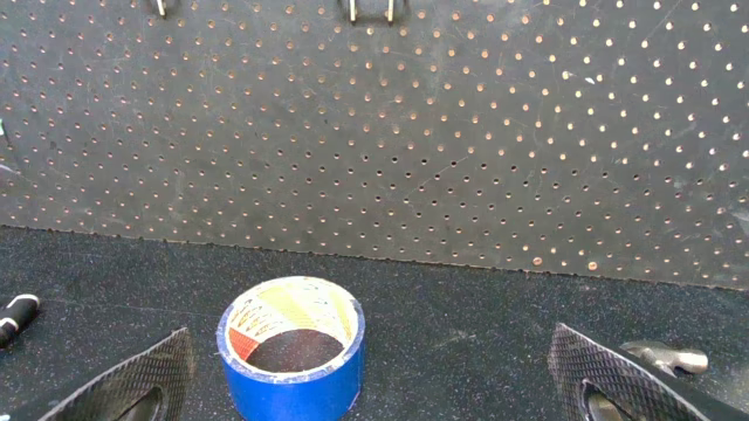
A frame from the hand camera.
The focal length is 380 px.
**what sideways move puts the gripper in line with the tape roll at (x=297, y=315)? No need to be exact.**
6cm to the left

**I need to know whether the perforated board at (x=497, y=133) is less than 20cm from the hand's fingertips.**
no

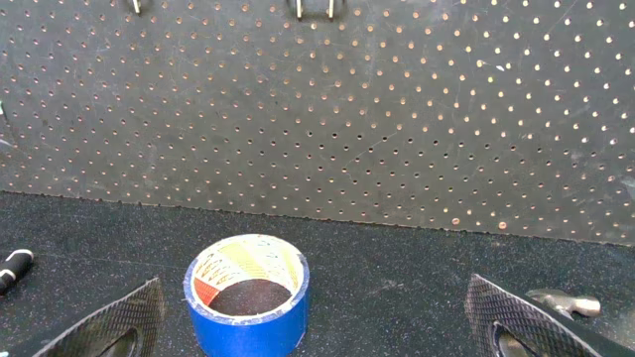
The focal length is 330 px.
**what sideways move puts the gripper in line with the perforated board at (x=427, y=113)? No need to be exact.**
10cm to the right

**I need to know whether the tape roll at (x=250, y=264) is less than 10cm from the hand's fingertips.**
no

